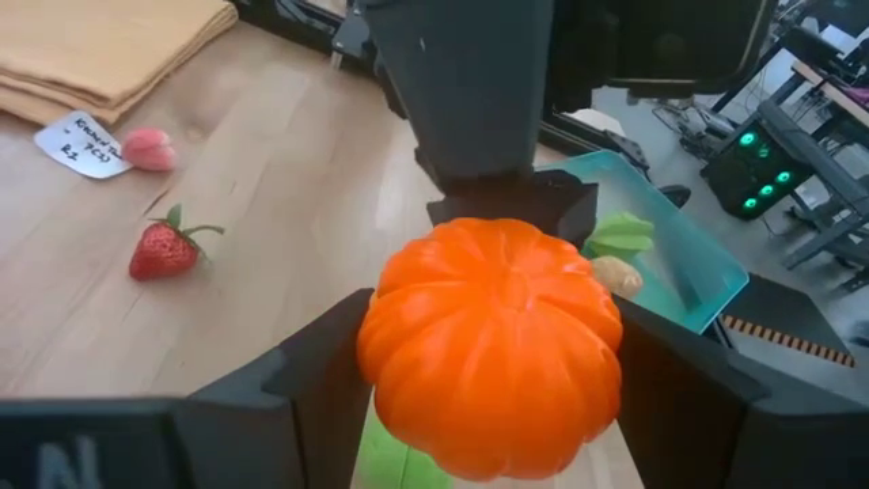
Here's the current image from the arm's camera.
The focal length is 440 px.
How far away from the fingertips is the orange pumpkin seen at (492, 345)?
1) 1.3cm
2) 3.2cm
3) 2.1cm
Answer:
2
